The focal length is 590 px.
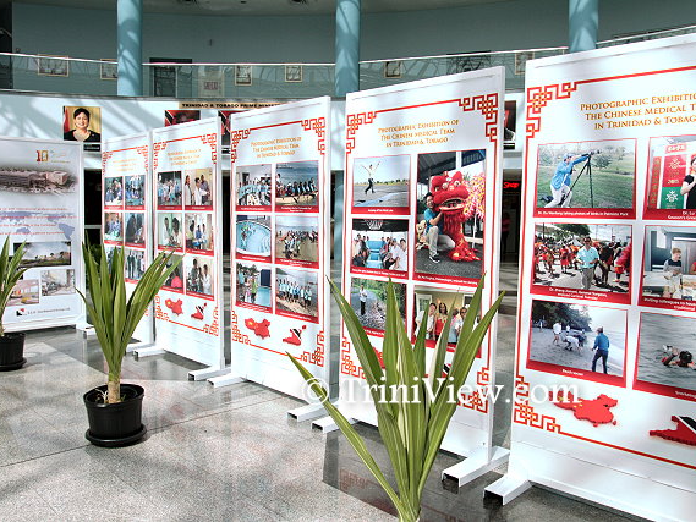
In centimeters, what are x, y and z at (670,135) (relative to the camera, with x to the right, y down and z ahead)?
(135, -53, 249)

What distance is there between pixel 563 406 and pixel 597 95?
145cm

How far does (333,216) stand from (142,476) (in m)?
11.5

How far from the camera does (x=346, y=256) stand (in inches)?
148

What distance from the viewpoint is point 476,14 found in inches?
648

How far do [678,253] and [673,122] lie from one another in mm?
548

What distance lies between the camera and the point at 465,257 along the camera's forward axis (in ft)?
10.4

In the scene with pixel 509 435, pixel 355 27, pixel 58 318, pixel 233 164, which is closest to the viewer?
pixel 509 435

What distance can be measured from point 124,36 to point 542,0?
10.7 meters

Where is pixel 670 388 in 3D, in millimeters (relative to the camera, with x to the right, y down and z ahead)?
(1363, 537, 2504)

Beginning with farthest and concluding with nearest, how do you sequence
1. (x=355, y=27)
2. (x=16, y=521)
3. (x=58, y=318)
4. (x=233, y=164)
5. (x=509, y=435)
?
(x=355, y=27)
(x=58, y=318)
(x=233, y=164)
(x=509, y=435)
(x=16, y=521)

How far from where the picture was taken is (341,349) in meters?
3.82

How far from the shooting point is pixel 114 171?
622 cm

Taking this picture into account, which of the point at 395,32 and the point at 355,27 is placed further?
the point at 395,32

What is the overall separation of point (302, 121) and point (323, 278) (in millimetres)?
1093

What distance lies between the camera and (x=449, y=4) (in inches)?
644

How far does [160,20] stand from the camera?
17352mm

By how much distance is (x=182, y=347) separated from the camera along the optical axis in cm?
540

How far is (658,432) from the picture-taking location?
2.53 meters

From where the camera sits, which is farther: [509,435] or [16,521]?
[509,435]

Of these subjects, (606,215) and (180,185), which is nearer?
(606,215)

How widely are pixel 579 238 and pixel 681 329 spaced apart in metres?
0.57

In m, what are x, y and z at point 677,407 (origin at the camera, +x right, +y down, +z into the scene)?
(1.38, 0.62, 2.49)
